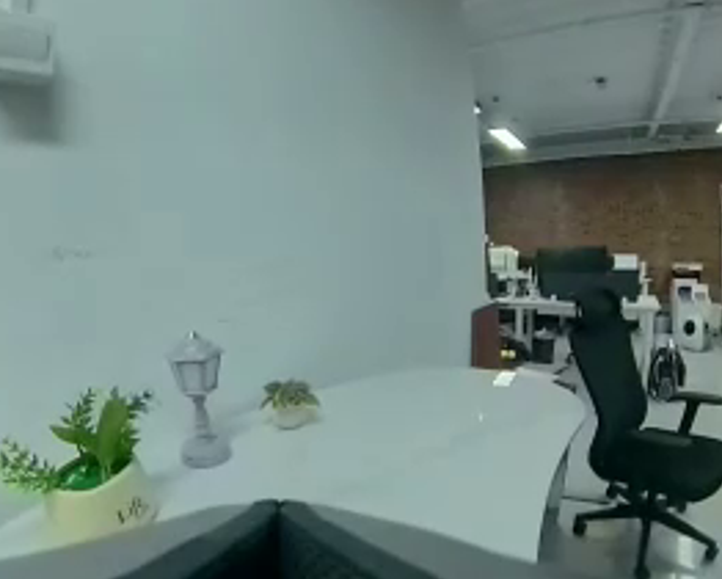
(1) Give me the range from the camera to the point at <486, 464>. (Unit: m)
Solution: 0.545 meters, roughly.
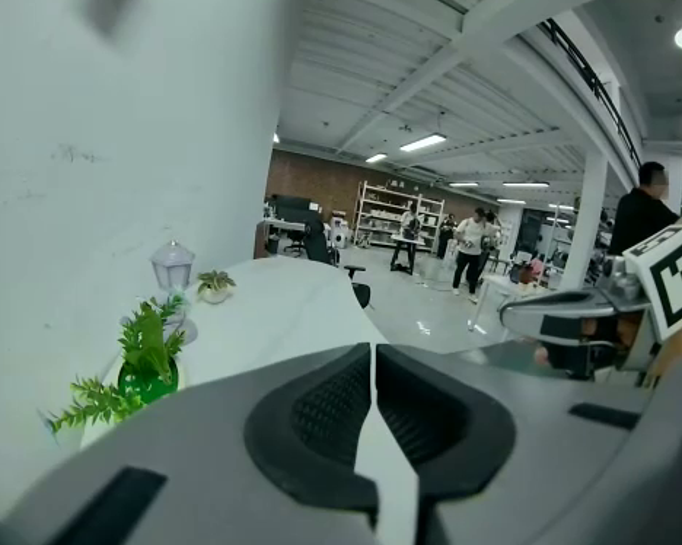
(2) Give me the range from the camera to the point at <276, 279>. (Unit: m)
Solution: 0.756 meters, roughly.
